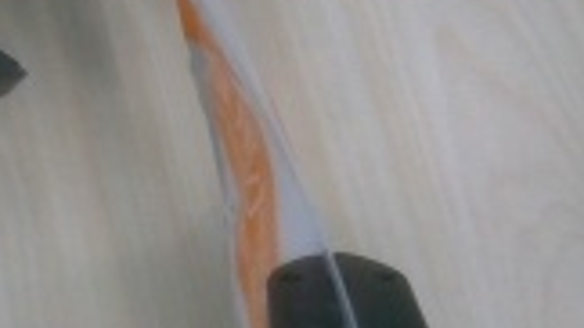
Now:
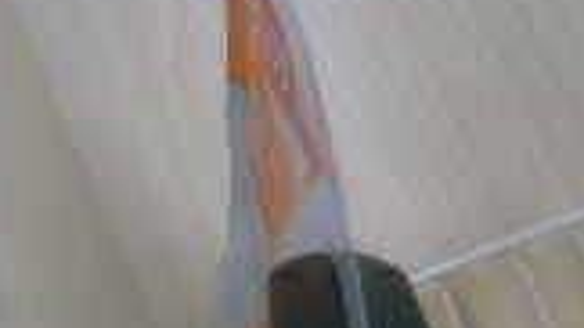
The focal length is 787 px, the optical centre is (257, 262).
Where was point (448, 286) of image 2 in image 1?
out of view
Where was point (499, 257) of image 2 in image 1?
out of view
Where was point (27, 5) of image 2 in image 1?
out of view
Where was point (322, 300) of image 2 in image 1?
on the gripper
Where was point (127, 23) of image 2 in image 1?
out of view
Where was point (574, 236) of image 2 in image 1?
out of view
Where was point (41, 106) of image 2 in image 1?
out of view
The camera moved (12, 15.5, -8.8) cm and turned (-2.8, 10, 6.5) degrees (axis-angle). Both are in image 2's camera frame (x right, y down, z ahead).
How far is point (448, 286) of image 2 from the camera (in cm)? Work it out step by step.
Same point in image 1: out of view, so can't triangulate
Depth: about 33.3 cm
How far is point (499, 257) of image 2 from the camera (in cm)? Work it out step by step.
Same point in image 1: out of view, so can't triangulate
Depth: about 33.6 cm
